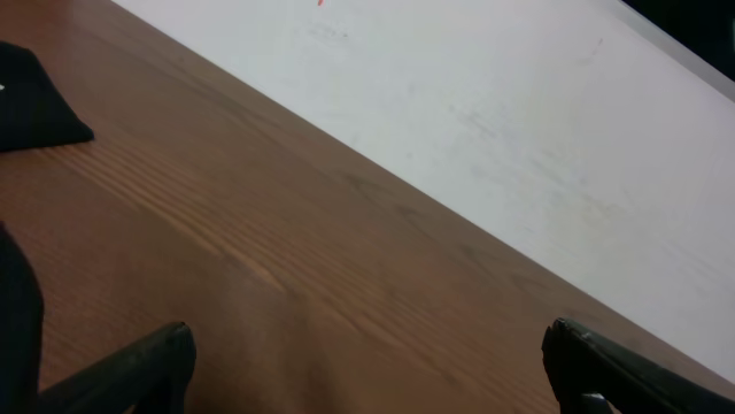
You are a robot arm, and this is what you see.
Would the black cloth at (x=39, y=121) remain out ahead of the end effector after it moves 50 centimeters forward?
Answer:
no
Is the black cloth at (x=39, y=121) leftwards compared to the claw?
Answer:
yes
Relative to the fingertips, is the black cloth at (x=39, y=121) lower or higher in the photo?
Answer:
higher
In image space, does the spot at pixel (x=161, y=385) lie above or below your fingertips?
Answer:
below
